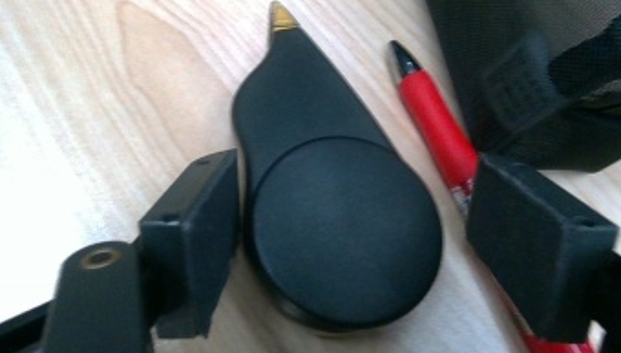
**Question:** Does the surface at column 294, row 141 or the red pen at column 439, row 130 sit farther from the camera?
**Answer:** the red pen at column 439, row 130

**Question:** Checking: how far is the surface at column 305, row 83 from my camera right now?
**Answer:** approximately 9.7 centimeters

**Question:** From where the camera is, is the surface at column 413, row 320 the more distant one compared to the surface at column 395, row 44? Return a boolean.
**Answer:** false

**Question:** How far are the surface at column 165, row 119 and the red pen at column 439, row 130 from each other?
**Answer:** approximately 8.2 centimeters

